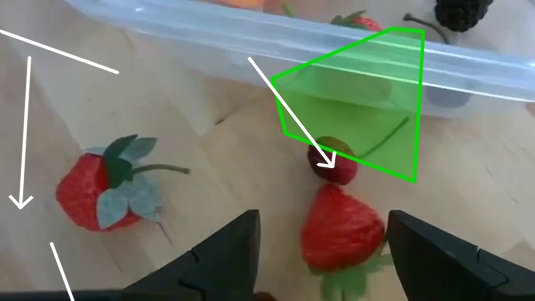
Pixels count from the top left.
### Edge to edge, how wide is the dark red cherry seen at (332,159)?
2 cm

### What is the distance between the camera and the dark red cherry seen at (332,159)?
12 cm

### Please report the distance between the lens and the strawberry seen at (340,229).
11 cm

